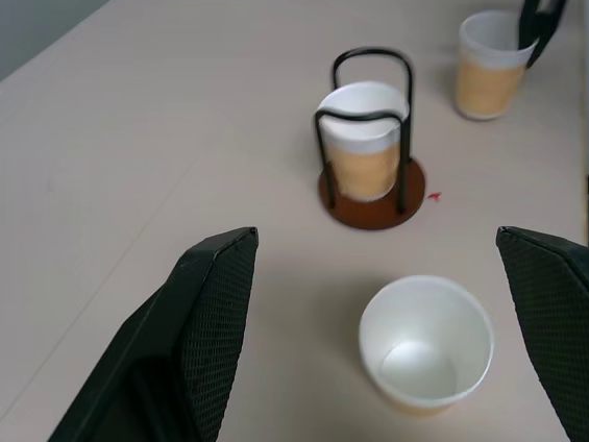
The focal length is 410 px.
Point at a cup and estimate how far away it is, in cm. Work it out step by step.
Pixel: (492, 67)
Endpoints: (459, 63), (524, 67)
Size in the image = sqrt((524 - 459)^2 + (67 - 63)^2) = 65 px
True size: about 6.1 cm
Depth = focal length * true size / size in the image = 410 * 6.1 / 65 = 38.5 cm
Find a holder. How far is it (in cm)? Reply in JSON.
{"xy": [390, 211], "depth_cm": 36.9}
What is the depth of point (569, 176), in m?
0.381
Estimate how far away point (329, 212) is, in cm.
37.7
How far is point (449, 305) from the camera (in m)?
0.251
